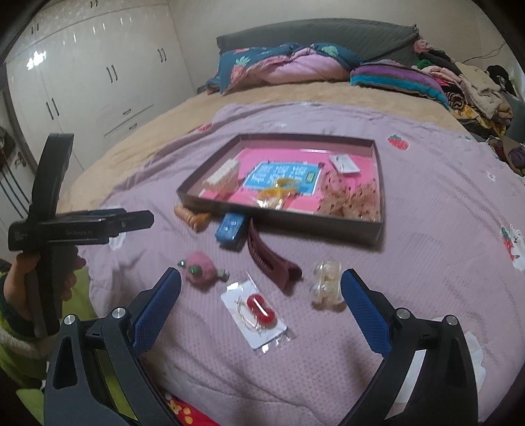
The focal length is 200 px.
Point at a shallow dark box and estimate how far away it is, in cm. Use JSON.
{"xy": [295, 218], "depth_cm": 23.5}
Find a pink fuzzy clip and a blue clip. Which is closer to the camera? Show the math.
Pink fuzzy clip: pixel (200, 265), depth ≈ 21.4 cm
Blue clip: pixel (231, 228), depth ≈ 25.5 cm
Comparison: 21.4 < 25.5
Closer: pink fuzzy clip
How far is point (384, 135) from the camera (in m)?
0.404
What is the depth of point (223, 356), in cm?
16.0
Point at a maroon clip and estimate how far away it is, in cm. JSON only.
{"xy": [269, 259], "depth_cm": 21.4}
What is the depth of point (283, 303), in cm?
19.3
